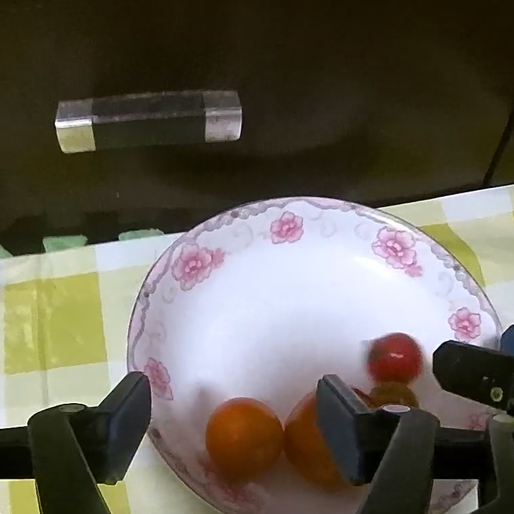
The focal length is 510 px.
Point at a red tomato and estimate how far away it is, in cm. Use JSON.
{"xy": [393, 359], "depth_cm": 23.6}
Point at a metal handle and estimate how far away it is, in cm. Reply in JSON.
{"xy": [205, 115], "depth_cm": 23.7}
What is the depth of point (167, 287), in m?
0.250
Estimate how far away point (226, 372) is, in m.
0.245
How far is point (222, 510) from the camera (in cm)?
17.8
